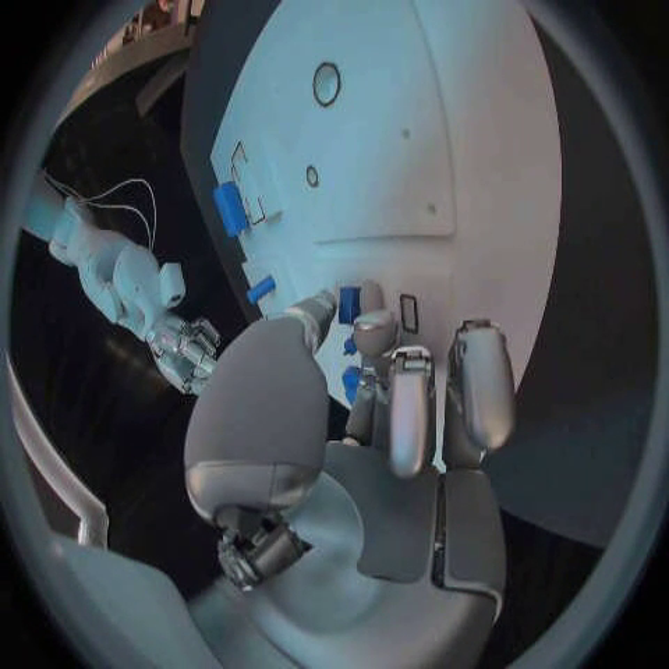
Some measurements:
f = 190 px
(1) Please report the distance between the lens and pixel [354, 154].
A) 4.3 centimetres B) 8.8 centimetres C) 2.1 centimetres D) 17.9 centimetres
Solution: B
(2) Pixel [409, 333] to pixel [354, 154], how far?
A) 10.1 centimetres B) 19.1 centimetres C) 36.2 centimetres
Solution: A
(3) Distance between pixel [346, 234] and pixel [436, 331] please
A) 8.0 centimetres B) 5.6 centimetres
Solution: A
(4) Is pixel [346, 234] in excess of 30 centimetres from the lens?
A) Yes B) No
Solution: B
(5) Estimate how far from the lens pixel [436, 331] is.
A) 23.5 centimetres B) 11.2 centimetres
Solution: B
